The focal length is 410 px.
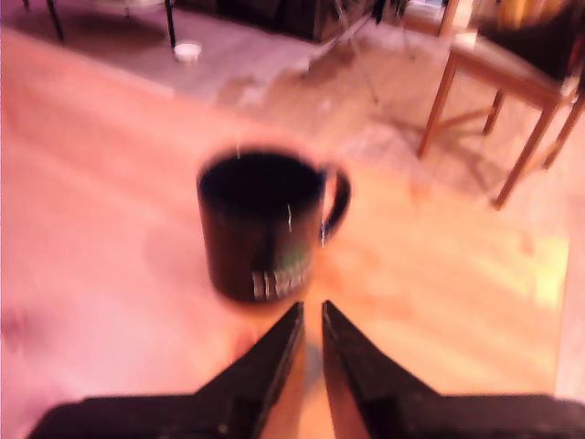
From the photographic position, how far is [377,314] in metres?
0.31

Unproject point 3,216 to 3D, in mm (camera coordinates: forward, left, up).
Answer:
(349, 246, 6)

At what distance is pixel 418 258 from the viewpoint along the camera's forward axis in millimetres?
347

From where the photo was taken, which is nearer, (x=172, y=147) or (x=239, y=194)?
(x=239, y=194)

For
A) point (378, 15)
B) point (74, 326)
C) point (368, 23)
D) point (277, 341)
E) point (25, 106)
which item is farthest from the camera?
point (368, 23)

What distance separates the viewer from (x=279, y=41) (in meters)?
2.51

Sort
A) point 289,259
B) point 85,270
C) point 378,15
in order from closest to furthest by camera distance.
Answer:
1. point 289,259
2. point 85,270
3. point 378,15

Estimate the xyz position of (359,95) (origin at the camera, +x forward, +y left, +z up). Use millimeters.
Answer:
(2103, -327, 651)

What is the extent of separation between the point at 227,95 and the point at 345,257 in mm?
1837

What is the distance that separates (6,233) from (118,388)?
17.6 cm

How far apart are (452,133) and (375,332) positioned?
180.8cm

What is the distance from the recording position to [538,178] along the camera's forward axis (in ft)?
5.54

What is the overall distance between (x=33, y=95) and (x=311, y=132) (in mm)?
1431

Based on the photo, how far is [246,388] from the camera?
0.258 feet

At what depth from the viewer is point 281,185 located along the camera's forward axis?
0.993 feet

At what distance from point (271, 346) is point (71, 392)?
215 millimetres

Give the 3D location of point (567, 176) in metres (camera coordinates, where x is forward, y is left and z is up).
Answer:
(1.713, -1.122, 0.192)

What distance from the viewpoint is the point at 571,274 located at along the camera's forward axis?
1.33m

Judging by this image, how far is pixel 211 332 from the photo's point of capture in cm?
28.6

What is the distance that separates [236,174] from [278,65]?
7.113ft

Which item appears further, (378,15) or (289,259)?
(378,15)

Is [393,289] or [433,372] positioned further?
[393,289]

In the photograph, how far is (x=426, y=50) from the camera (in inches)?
100.58
